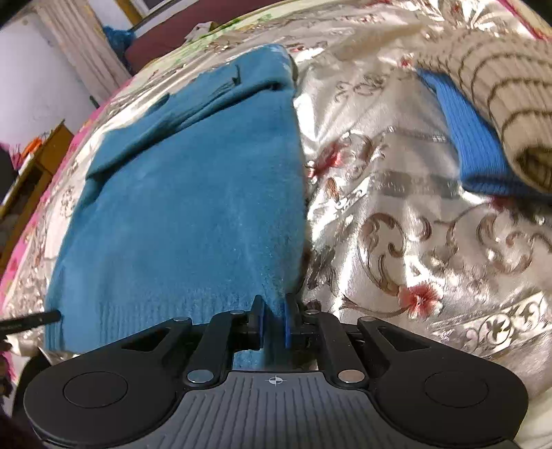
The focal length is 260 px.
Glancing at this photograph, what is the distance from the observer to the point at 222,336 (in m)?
0.076

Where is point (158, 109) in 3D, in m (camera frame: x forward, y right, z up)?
(0.442, -0.244, 0.265)

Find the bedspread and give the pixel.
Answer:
(414, 213)

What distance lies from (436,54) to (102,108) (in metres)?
1.324

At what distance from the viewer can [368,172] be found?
0.165 metres

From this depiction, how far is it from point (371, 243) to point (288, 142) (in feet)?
0.462

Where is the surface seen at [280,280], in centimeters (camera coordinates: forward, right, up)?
(14.0, 0.1, -2.3)

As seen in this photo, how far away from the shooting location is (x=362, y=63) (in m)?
0.279

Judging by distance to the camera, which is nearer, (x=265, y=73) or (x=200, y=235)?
(x=200, y=235)

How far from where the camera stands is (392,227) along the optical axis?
0.492 feet

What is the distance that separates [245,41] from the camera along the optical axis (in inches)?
22.62

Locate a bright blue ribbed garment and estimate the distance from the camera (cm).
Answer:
[468,139], 14.6 cm

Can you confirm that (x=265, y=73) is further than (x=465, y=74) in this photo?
Yes

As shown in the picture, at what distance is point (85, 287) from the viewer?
24.5cm

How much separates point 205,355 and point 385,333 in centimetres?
5.7

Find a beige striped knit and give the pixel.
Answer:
(493,89)

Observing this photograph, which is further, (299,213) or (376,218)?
(299,213)

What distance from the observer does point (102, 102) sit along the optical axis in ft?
5.810

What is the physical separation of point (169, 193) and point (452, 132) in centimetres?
28.7

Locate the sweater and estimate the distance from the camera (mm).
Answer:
[192,192], 247 mm

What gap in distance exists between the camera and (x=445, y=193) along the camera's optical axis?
0.157 m
